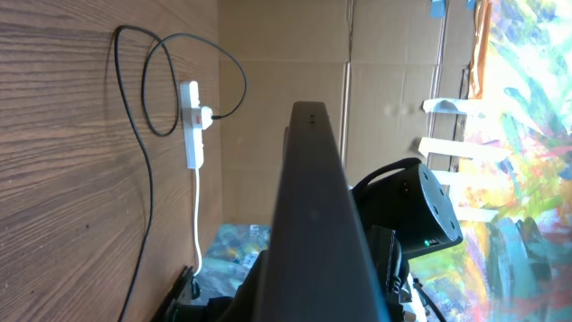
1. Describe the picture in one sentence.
A dark gripper part is in front of a brown wood-grain surface with a black cable and a white power strip, with tan panels and a colorful painted surface beyond.
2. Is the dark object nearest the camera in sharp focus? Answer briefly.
No, it's blurry.
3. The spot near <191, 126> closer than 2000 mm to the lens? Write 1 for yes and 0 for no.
1
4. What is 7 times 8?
7 times 8 is 56.
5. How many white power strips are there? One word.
One
